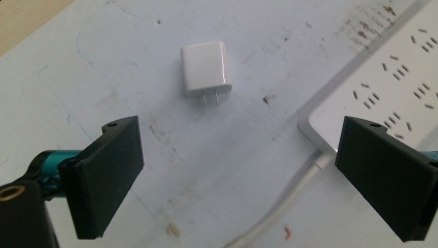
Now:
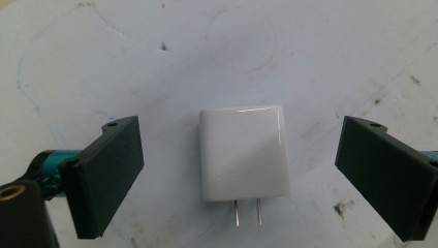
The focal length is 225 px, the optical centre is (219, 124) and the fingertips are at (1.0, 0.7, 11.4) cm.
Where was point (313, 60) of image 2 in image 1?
[247, 19]
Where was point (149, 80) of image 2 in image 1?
[152, 40]
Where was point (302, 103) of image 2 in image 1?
[241, 44]
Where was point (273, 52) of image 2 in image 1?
[222, 17]
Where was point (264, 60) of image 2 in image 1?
[218, 22]
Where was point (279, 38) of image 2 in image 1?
[226, 9]
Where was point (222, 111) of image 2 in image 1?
[192, 47]
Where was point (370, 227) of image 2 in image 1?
[284, 108]
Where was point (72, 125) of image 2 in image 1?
[111, 70]
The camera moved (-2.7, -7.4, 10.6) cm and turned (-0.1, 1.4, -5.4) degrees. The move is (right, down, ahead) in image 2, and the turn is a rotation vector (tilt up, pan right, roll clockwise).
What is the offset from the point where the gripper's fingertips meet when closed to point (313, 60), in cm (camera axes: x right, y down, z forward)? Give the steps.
In image 1: (247, 19)
Lens distortion: small
Corrected for the turn = (247, 19) rotated by (0.1, -1.4, 5.4) degrees = (251, 22)
Parallax in x = 251 - 313 = -62 px
Pixels from centre = 251 - 219 = 32 px
Depth = (focal length * move right - pixels from centre * move ahead) / parallax = (225 * (-2.7) - 32 * 10.6) / (-62) = (-607.5 - 339.2) / (-62) = -946.7 / (-62) = 15.3 cm
Right of the camera = (x - centre x) * depth / focal length = (313 - 219) * 15.3 / 225 = 6.4 cm
Down from the camera = (y - centre y) * depth / focal length = (60 - 124) * 15.3 / 225 = -4.4 cm
Offset = (right, down, depth) - fingertips = (6.4, -4.4, 15.3) - (1.0, 0.7, 11.4) = (5.4, -5.1, 3.9) cm
Between the fingers? no
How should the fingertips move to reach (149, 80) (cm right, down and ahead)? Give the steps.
In image 1: (152, 40)
Lens distortion: small
Corrected for the turn = (152, 40) rotated by (0.1, -1.4, 5.4) degrees = (154, 33)
Parallax in y = 33 - 80 = -47 px
Pixels from centre = 33 - 124 = -91 px
Depth = (focal length * move down - pixels from centre * move ahead) / parallax = (225 * (-7.4) - (-91) * 10.6) / (-47) = (-1665 - (-964.6)) / (-47) = -700.4 / (-47) = 14.9 cm
Right of the camera = (x - centre x) * depth / focal length = (149 - 219) * 14.9 / 225 = -4.6 cm
Down from the camera = (y - centre y) * depth / focal length = (80 - 124) * 14.9 / 225 = -2.9 cm
Offset = (right, down, depth) - fingertips = (-4.6, -2.9, 14.9) - (1.0, 0.7, 11.4) = (-5.6, -3.6, 3.5) cm
Between the fingers? no
